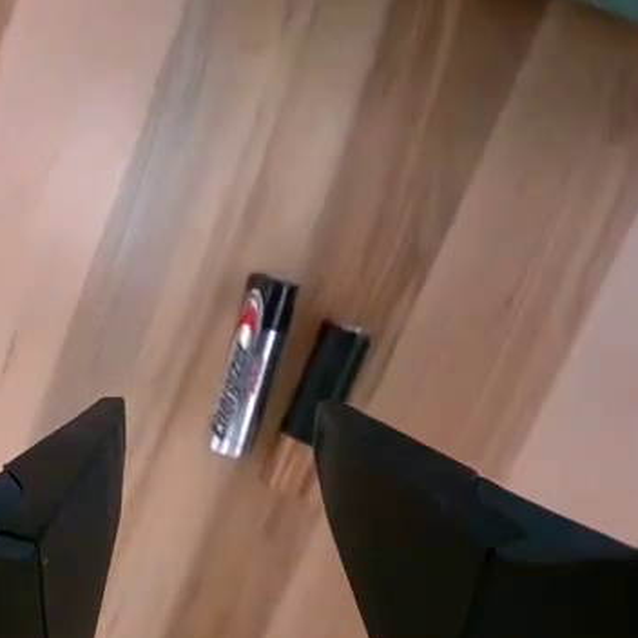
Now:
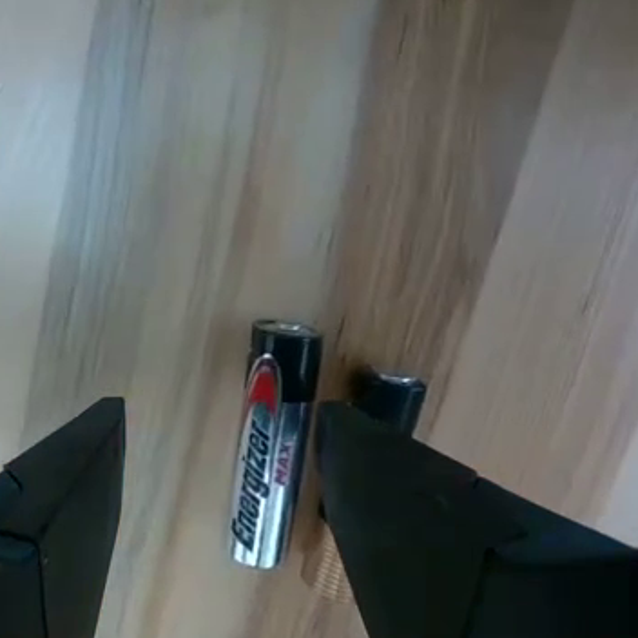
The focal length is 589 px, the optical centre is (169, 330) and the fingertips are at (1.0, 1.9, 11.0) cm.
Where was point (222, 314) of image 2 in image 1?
[228, 263]
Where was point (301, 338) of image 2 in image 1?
[283, 283]
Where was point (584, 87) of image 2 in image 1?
[523, 138]
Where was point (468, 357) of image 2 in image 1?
[413, 326]
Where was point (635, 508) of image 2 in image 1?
[544, 456]
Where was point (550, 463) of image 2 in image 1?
[474, 413]
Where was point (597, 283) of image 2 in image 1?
[521, 283]
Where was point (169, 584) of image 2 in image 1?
[159, 461]
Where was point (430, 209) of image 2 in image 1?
[394, 212]
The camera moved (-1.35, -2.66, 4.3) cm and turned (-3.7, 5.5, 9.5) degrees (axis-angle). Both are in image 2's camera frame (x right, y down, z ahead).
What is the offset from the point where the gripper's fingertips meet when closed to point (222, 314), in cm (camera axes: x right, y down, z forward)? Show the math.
Match in image 1: (228, 263)
Lens distortion: small
Without the rotation = (228, 263) rotated by (3.7, -5.5, -9.5) degrees = (157, 220)
Disparity in y = 220 - 314 = -94 px
Pixels from centre = 220 - 330 = -110 px
Depth = (focal length * move down - pixels from centre * move ahead) / disparity = (589 * (-2.66) - (-110) * 4.3) / (-94) = (-1566.74 - (-473)) / (-94) = -1093.74 / (-94) = 11.6 cm
Right of the camera = (x - centre x) * depth / focal length = (222 - 169) * 11.6 / 589 = 1.0 cm
Down from the camera = (y - centre y) * depth / focal length = (314 - 330) * 11.6 / 589 = -0.3 cm
From the fingertips = (right, down, depth) - fingertips = (1.0, -0.3, 11.6) - (1.0, 1.9, 11.0) = (0.0, -2.2, 0.6) cm
Would closing now pinch that exact spot? no
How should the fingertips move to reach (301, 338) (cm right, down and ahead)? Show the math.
Match in image 1: (283, 283)
Lens distortion: small
Without the rotation = (283, 283) rotated by (3.7, -5.5, -9.5) degrees = (214, 232)
Disparity in y = 232 - 338 = -106 px
Pixels from centre = 232 - 330 = -98 px
Depth = (focal length * move down - pixels from centre * move ahead) / disparity = (589 * (-2.66) - (-98) * 4.3) / (-106) = (-1566.74 - (-421.4)) / (-106) = -1145.34 / (-106) = 10.8 cm
Right of the camera = (x - centre x) * depth / focal length = (301 - 169) * 10.8 / 589 = 2.4 cm
Down from the camera = (y - centre y) * depth / focal length = (338 - 330) * 10.8 / 589 = 0.1 cm
From the fingertips = (right, down, depth) - fingertips = (2.4, 0.1, 10.8) - (1.0, 1.9, 11.0) = (1.4, -1.8, -0.2) cm
Would closing now pinch that exact spot? maybe
